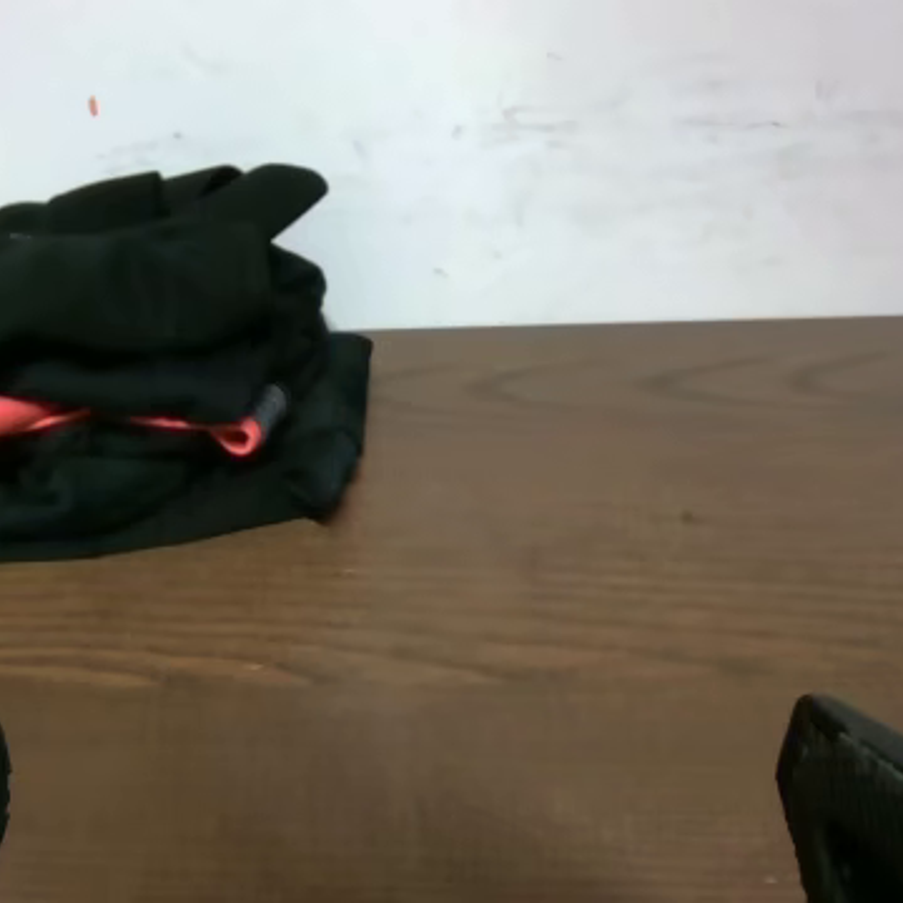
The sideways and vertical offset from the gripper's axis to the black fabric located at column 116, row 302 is 4.4 inches to the left and 1.0 inches down.
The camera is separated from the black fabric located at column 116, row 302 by 13.8 inches.
